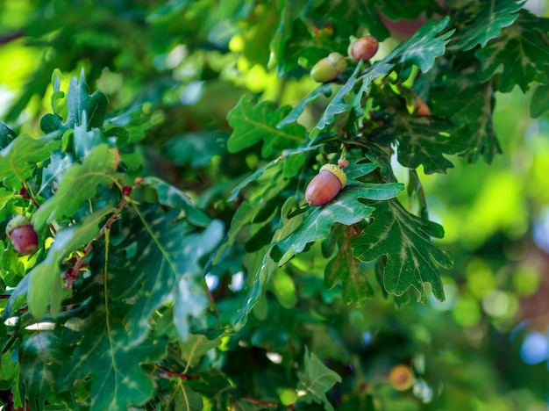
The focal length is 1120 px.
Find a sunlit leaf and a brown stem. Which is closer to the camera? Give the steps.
Sunlit leaf: at (53, 263), depth: about 55.2 cm
Brown stem: at (89, 246), depth: about 62.3 cm
Depths: 55.2 < 62.3
Closer to the camera: sunlit leaf
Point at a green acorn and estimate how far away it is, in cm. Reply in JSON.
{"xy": [329, 68], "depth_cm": 70.4}
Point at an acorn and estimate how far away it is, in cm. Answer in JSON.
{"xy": [325, 184], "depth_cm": 61.4}
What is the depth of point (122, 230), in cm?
61.5
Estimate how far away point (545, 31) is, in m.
0.72
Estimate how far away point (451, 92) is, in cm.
73.8
